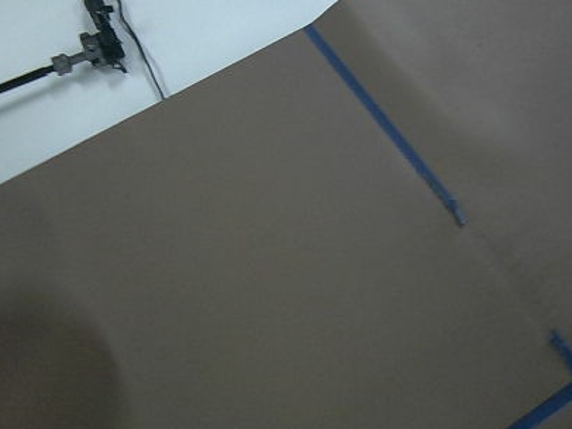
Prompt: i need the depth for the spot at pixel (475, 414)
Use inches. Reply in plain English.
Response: The distance between the lens and the spot at pixel (475, 414) is 18.0 inches.

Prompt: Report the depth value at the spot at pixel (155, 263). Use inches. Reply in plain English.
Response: The depth of the spot at pixel (155, 263) is 21.7 inches.

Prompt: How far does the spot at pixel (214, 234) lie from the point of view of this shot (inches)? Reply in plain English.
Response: In this image, the depth of the spot at pixel (214, 234) is roughly 21.7 inches.

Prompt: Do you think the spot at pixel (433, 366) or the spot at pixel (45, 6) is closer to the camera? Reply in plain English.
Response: Depth-wise, of the spot at pixel (433, 366) and the spot at pixel (45, 6), the nearer is the spot at pixel (433, 366).

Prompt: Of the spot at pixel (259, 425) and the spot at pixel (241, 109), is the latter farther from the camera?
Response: yes

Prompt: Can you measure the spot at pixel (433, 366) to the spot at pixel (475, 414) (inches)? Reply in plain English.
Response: Measured in 3D, the distance from the spot at pixel (433, 366) to the spot at pixel (475, 414) is 1.7 inches.

